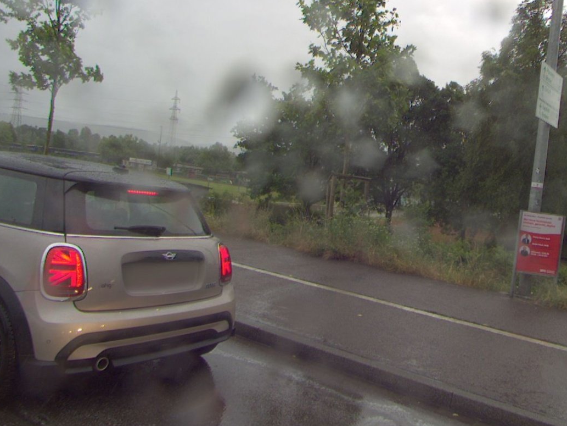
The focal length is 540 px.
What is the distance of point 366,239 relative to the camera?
9.51 m

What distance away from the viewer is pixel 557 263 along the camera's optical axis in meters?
7.45

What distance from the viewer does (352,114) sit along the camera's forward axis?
1131cm

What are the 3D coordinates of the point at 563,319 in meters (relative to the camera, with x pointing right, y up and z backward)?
(3.64, -1.34, -6.63)

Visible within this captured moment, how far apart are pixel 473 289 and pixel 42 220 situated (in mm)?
6262

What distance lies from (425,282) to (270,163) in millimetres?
35791

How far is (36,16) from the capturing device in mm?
17776

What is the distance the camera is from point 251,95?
45.9 meters

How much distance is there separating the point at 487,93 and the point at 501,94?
1748mm

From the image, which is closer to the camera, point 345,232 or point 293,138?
point 345,232

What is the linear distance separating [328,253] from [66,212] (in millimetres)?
6402

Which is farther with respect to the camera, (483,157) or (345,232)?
(483,157)

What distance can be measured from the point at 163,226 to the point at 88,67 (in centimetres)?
1534

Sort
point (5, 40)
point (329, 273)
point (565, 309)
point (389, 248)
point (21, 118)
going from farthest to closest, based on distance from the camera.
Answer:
point (21, 118)
point (5, 40)
point (389, 248)
point (329, 273)
point (565, 309)

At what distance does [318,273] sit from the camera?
322 inches

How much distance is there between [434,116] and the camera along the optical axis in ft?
130

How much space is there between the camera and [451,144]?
1437 inches

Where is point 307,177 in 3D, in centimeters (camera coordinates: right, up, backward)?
(220, 305, -4889)

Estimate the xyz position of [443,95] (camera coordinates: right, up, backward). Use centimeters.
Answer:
(1181, 831, -3846)

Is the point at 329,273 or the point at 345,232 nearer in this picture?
the point at 329,273

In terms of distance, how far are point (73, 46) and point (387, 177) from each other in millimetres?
27520

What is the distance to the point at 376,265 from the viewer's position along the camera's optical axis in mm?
9220

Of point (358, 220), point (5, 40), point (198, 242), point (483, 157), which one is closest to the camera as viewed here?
point (198, 242)
